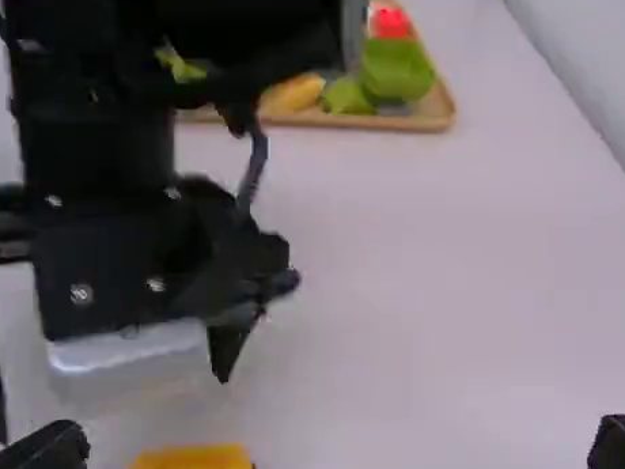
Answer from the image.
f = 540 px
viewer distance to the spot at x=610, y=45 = 0.573 metres
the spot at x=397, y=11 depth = 0.615 metres
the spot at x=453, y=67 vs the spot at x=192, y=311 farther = The spot at x=453, y=67
